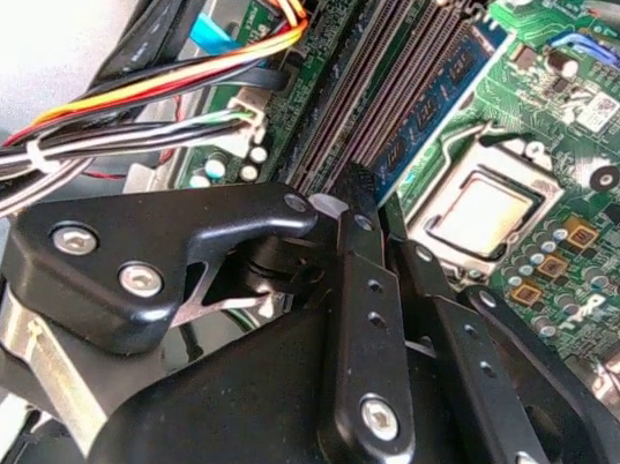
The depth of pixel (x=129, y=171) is 19.6 cm.
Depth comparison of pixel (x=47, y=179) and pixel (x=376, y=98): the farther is pixel (x=376, y=98).
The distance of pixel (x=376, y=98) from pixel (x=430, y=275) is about 7.3 cm.
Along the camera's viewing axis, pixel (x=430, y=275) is 12.0 cm out.
